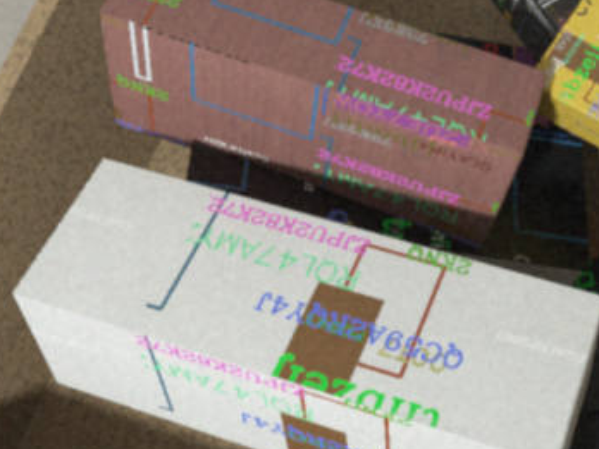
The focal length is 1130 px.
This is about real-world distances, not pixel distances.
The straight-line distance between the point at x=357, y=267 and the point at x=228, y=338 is 5 cm.
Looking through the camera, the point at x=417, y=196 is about 46 cm away.
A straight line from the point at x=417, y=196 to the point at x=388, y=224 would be 2 cm long.
